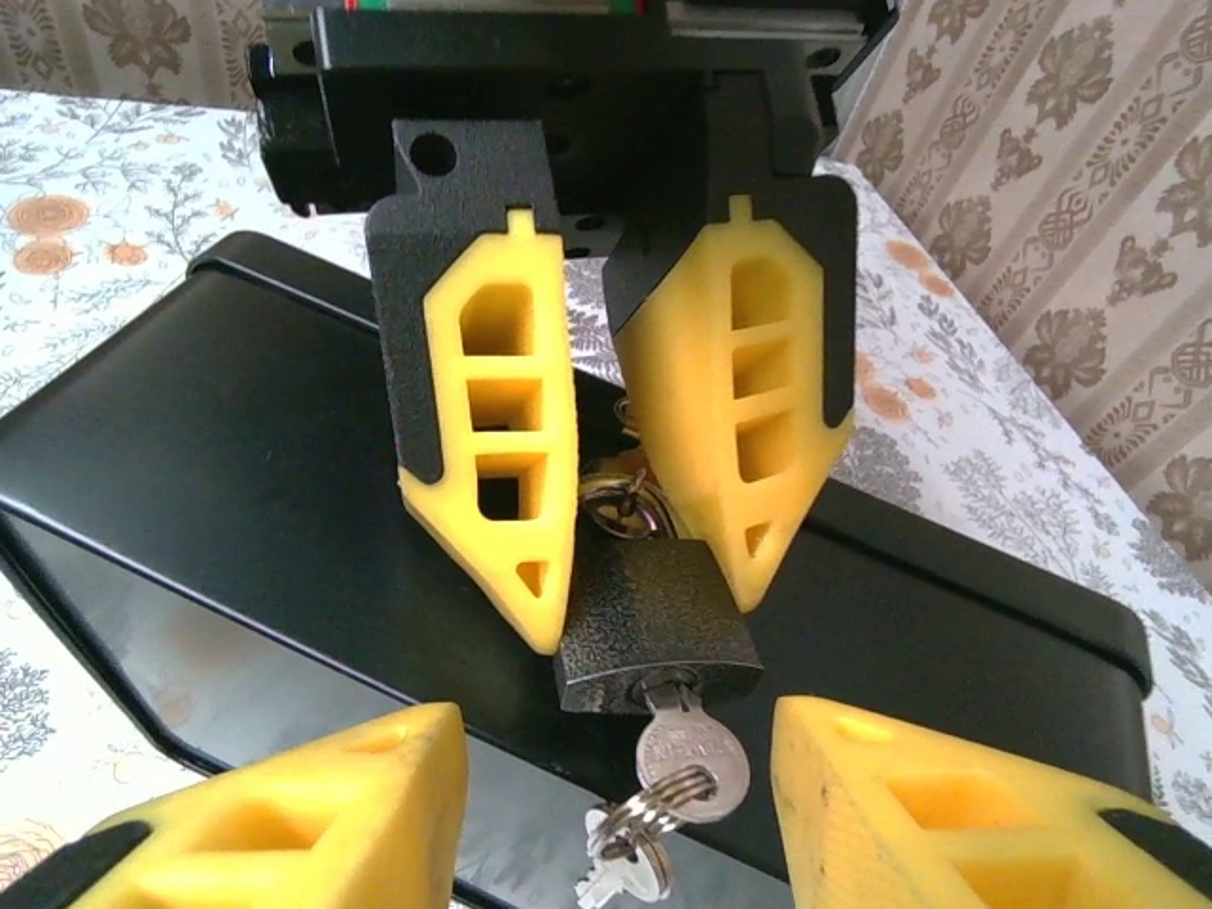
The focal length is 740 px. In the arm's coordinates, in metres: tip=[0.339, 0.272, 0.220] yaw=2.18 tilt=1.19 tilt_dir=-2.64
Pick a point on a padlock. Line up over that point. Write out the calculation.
Padlock: at (652, 635)
Going straight down, the gripper lands at: (572, 807)
Error right in the picture ≈ 0.007 m
Error up in the picture ≈ 0.018 m
Picture right, in the arm's axes = (cos(yaw), sin(yaw)) = (cos(2.18), sin(2.18)) = (-0.572, 0.820)
Picture up, in the arm's axes = (-sin(yaw), cos(yaw)) = (-0.820, -0.572)
Move = error right × picture right + error up × picture up = 0.007 × (-0.572, 0.820) + 0.018 × (-0.820, -0.572) = (-0.019, -0.005) m
Goal = tip + move = (0.339, 0.272) + (-0.019, -0.005) = (0.320, 0.267) m
Distance to move = √((-0.019)² + (-0.005)²) = 0.01965 m
Lined up to begin with (within 0.02 m)? 0.01965 < 0.02, so yes
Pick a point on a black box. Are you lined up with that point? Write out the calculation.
Black box: at (283, 474)
Going straight down, the gripper lands at: (572, 807)
Error right in the picture ≈ -0.058 m
Error up in the picture ≈ 0.056 m
Picture right, in the arm's axes = (cos(yaw), sin(yaw)) = (cos(2.18), sin(2.18)) = (-0.572, 0.820)
Picture up, in the arm's axes = (-sin(yaw), cos(yaw)) = (-0.820, -0.572)
Move = error right × picture right + error up × picture up = -0.058 × (-0.572, 0.820) + 0.056 × (-0.820, -0.572) = (-0.013, -0.080) m
Goal = tip + move = (0.339, 0.272) + (-0.013, -0.080) = (0.326, 0.192) m
Distance to move = √((-0.013)² + (-0.080)²) = 0.081 m
Lined up (within 0.02 m)? 0.081 ≥ 0.02, so no
